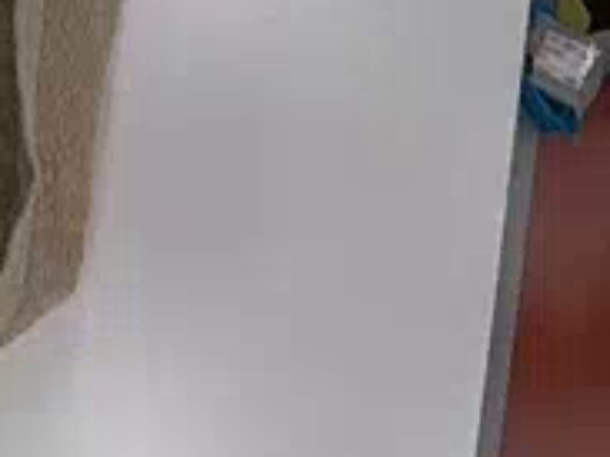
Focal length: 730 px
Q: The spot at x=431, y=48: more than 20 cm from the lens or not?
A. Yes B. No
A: A
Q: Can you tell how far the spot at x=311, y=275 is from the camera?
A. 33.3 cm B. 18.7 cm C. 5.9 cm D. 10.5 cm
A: A
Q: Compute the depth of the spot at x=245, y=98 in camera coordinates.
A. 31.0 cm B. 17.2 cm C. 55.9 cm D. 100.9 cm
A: A
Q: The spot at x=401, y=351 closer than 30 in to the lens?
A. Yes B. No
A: A
